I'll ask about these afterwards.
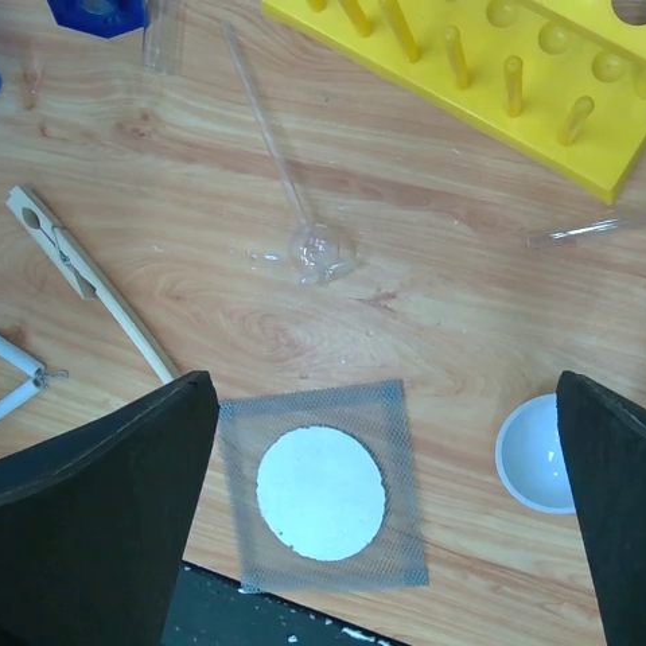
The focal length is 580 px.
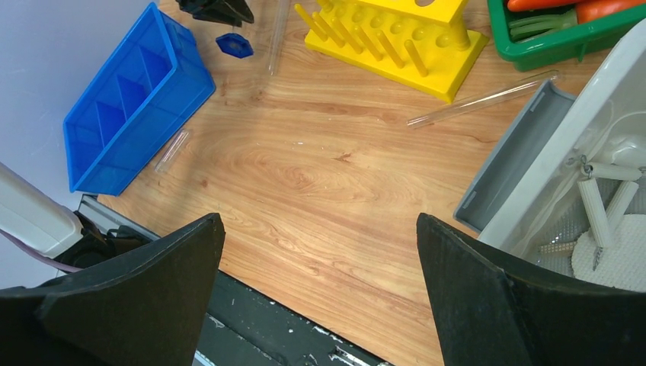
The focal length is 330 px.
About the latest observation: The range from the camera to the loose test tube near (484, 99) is 337 millimeters.
